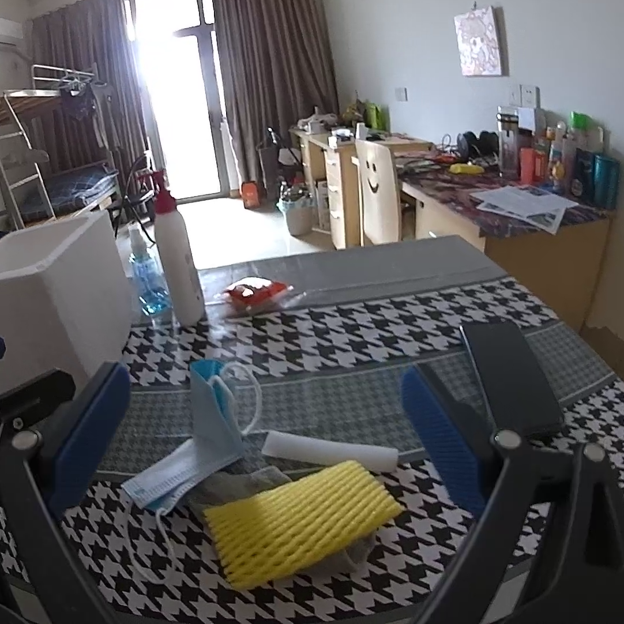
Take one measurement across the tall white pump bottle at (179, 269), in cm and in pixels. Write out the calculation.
Actual span ~ 19.7 cm
Opposite edges: (155, 172), (193, 326)
Apparent span = sqrt((193 - 155)**2 + (326 - 172)**2) = 159 px
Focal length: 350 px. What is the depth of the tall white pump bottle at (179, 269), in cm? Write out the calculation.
Depth = focal length * actual span / apparent span = 350 * 19.7 / 159 = 43.4 cm
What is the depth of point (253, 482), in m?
0.229
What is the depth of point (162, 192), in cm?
39.7
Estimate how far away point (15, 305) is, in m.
0.262
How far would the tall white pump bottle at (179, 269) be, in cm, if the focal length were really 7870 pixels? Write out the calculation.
Depth = focal length * actual span / apparent span = 7870 * 19.7 / 159 = 975.1 cm
